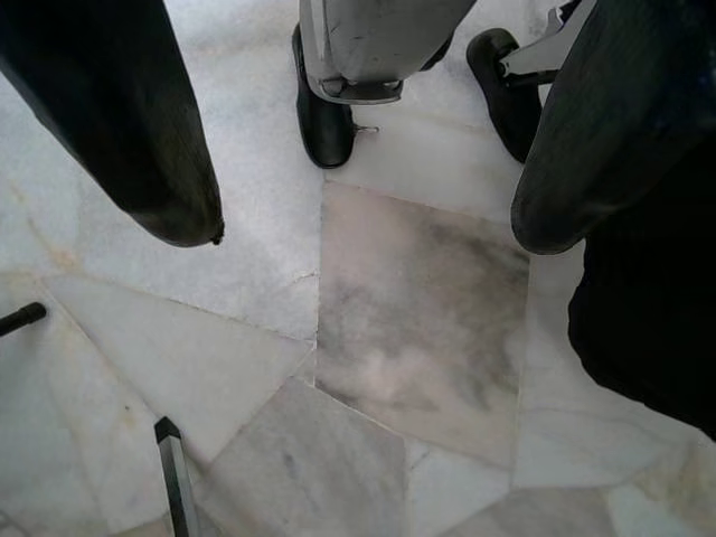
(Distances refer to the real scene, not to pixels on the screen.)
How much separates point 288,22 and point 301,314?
0.387 m

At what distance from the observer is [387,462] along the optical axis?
635mm

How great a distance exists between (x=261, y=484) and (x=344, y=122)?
20.04 inches

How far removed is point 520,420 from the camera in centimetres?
64.5

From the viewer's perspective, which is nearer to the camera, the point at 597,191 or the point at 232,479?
the point at 597,191

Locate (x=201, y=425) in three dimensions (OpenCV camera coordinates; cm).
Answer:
(-21.5, 20.6, 61.3)

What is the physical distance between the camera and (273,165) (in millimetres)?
591

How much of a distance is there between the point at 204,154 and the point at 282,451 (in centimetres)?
60.3

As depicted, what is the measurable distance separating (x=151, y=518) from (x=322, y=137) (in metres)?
0.579

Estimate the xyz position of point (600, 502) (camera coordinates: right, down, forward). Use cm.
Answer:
(37.3, 34.3, 66.5)

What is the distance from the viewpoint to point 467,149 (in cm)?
60.0

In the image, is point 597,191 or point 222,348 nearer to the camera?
point 597,191

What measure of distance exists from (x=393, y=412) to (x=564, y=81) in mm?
596

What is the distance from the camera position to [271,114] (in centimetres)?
58.2

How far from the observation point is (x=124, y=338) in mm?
605

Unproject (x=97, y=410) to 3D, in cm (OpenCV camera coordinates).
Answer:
(-35.9, 18.4, 61.0)

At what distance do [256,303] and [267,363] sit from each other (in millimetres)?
84

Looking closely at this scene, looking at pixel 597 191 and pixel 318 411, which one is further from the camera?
pixel 318 411

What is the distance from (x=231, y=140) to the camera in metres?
0.582

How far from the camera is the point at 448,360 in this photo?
2.066 feet

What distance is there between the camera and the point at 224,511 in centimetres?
62.0
